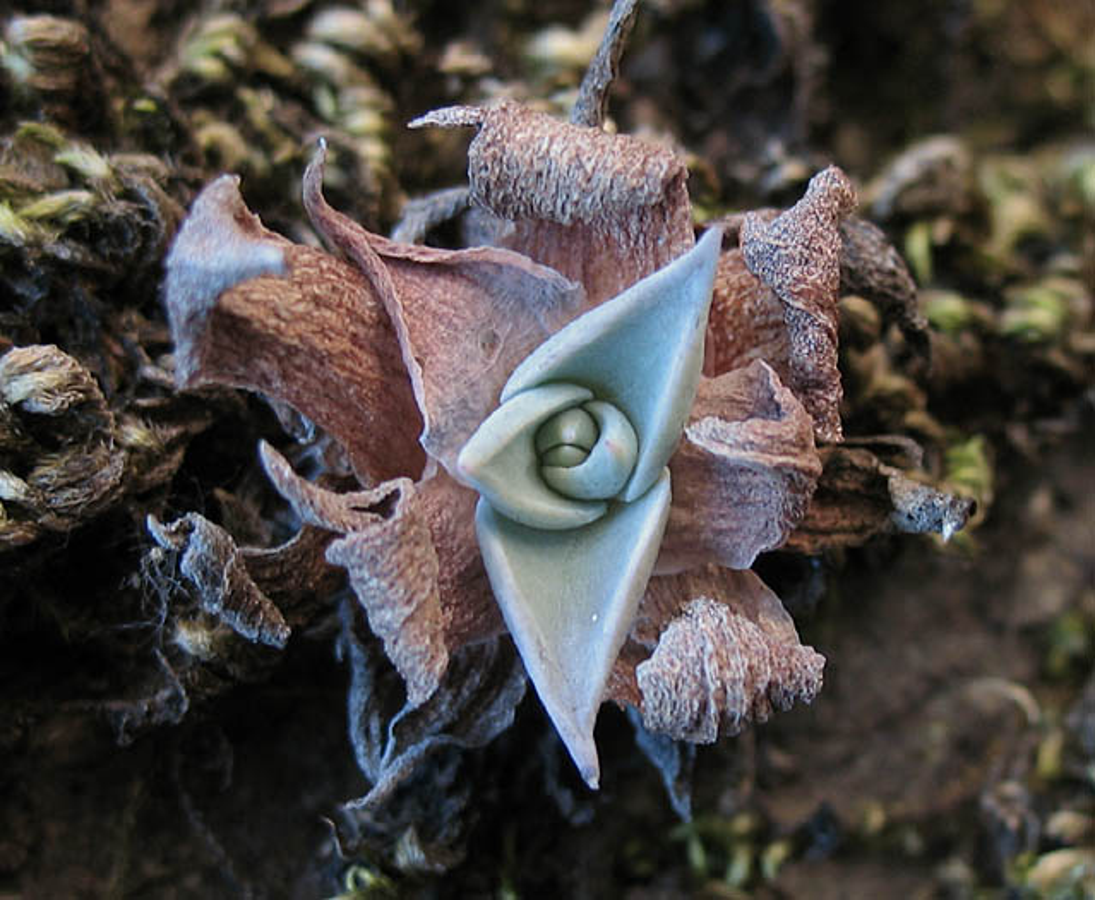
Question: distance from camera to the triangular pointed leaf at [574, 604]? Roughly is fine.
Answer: 84 mm

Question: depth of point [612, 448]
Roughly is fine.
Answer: 82 mm

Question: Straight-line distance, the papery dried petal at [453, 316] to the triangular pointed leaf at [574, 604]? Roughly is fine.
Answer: 16 mm

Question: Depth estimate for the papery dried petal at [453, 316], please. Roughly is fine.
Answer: 88 mm

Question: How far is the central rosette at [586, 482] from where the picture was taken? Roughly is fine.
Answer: 84 mm

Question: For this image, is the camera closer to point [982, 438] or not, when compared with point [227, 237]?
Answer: no

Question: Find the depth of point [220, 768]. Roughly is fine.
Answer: 96 mm

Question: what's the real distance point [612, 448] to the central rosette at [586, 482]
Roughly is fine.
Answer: 3 mm

